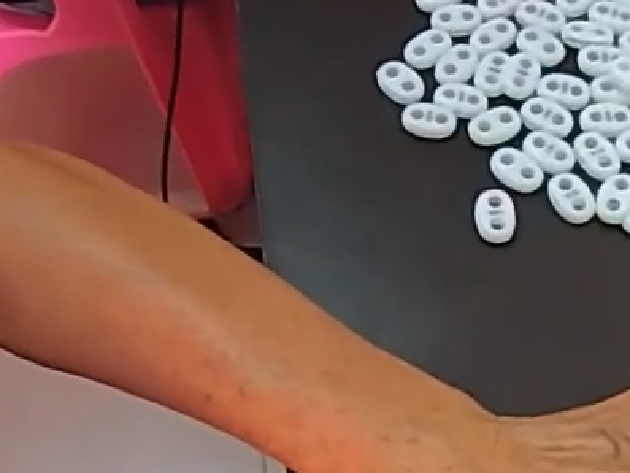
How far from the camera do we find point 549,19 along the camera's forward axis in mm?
405

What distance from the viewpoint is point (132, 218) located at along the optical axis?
1.034ft

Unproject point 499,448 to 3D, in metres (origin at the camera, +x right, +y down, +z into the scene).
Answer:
(0.052, 0.060, 0.258)

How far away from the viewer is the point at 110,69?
1072mm

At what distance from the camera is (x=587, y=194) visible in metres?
0.361

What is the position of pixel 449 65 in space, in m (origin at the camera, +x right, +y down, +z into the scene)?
(0.059, -0.074, 0.398)

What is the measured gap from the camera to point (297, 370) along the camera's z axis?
0.278 metres

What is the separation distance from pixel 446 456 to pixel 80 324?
12.6 centimetres

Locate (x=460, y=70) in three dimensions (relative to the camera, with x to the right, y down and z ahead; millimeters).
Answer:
(63, -71, 395)

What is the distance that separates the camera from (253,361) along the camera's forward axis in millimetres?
282

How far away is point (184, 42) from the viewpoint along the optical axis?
3.506ft

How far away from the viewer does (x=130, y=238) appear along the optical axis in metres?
0.309

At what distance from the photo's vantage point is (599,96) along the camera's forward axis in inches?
15.08

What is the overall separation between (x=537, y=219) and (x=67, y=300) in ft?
0.589

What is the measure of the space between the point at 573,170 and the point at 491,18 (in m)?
0.085
